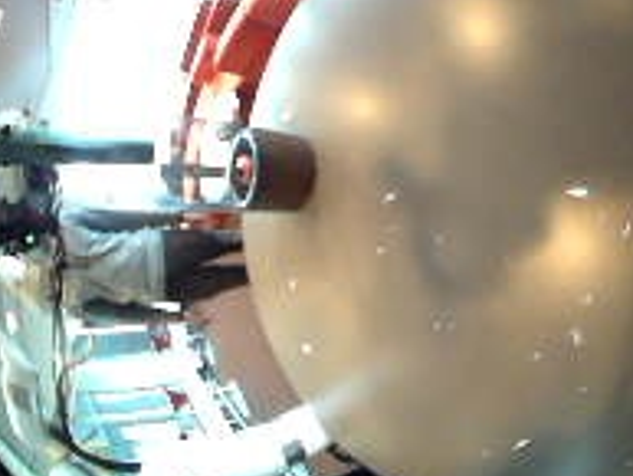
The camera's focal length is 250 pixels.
<question>Next: depth of the vase at pixel 264,165 minus depth of pixel 559,132. (in inches)</question>
<answer>7.0 in</answer>
<question>What's farther from the viewpoint: pixel 218,4 or the round table at pixel 542,198?</question>
<answer>pixel 218,4</answer>
<question>Does pixel 208,1 lie beyond 90 in of the camera?</question>
<answer>yes</answer>
